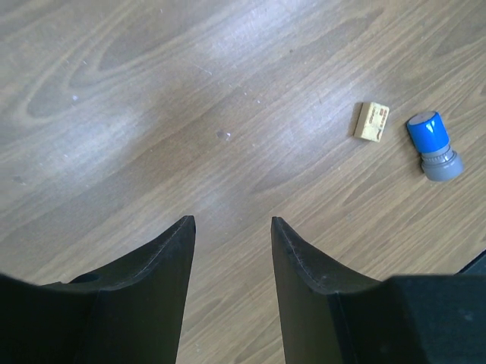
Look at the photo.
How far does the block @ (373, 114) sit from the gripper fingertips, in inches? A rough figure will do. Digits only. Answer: 7
